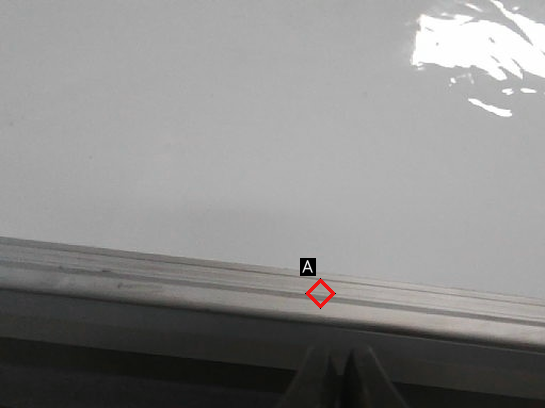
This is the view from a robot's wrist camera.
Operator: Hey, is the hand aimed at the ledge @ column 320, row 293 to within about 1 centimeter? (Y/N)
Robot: N.
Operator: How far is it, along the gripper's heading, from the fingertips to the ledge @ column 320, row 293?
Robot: 9.2 centimeters.
